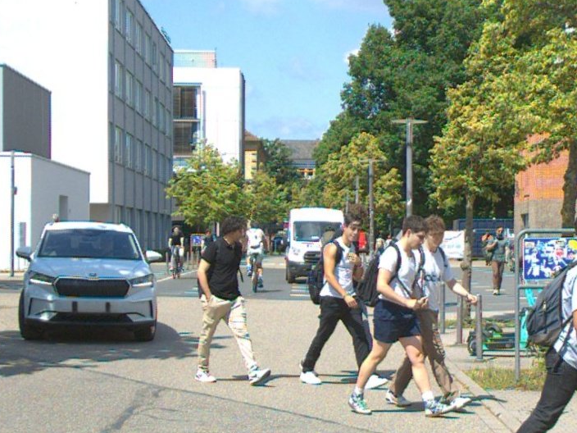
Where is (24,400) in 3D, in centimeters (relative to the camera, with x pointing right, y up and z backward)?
(-248, -165, -1257)

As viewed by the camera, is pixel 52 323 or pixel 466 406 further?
pixel 52 323

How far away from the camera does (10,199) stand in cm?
5341

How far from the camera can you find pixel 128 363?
16429 millimetres

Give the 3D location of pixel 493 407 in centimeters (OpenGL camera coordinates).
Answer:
(198, -176, -1268)

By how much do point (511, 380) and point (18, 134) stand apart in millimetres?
46180

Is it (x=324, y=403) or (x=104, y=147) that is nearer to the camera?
(x=324, y=403)

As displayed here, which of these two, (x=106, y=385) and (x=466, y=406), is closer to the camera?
(x=466, y=406)

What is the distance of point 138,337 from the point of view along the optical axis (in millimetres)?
18849

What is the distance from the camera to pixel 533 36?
596 inches

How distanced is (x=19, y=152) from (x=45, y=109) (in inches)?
234

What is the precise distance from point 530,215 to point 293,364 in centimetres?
4701

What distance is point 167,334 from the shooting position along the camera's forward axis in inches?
842

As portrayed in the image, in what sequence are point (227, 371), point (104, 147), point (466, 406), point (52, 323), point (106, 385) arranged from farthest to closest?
1. point (104, 147)
2. point (52, 323)
3. point (227, 371)
4. point (106, 385)
5. point (466, 406)

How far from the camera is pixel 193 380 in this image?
48.4ft

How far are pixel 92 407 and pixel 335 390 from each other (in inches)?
120

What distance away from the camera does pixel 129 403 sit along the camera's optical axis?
12.5m

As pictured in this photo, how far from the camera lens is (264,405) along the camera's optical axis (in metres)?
12.5

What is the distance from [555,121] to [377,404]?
3322 millimetres

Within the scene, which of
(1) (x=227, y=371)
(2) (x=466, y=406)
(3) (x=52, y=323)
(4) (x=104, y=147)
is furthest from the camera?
(4) (x=104, y=147)

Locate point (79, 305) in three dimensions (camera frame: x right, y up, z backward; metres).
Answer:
(-2.85, -1.16, -18.22)

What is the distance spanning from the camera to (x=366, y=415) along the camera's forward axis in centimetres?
1183

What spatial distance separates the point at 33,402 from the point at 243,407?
197 cm
